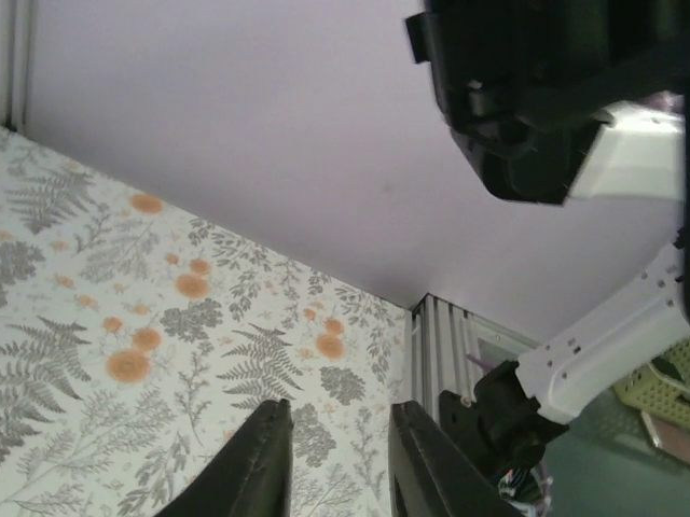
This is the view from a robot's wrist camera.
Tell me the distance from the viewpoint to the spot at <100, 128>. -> 711 millimetres.
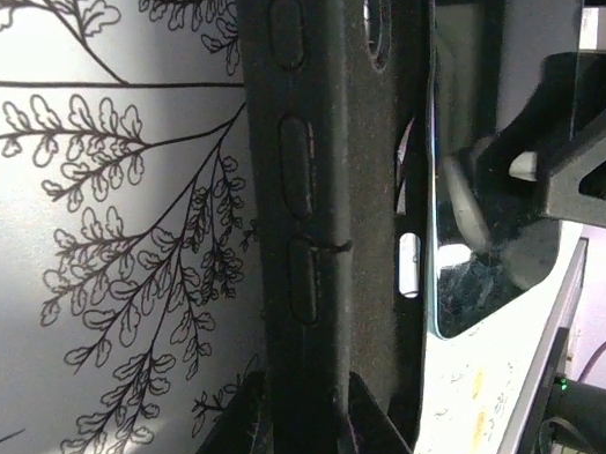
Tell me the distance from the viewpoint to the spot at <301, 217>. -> 64 millimetres.
